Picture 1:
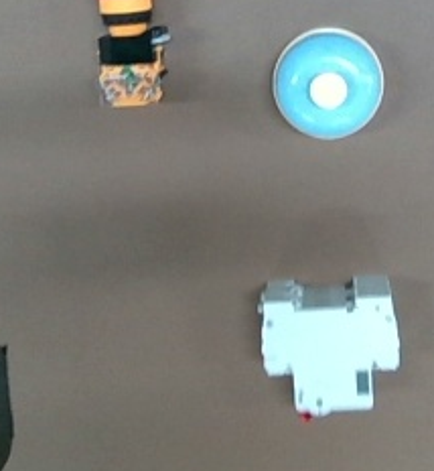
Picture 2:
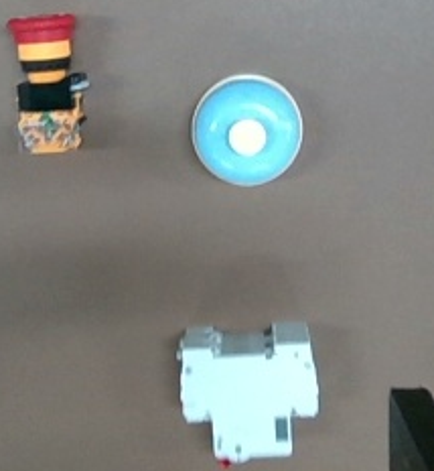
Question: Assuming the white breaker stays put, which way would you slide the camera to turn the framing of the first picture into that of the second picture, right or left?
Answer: Right

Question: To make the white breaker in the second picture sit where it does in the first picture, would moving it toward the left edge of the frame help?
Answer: No

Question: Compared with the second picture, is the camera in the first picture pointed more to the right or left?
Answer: Left

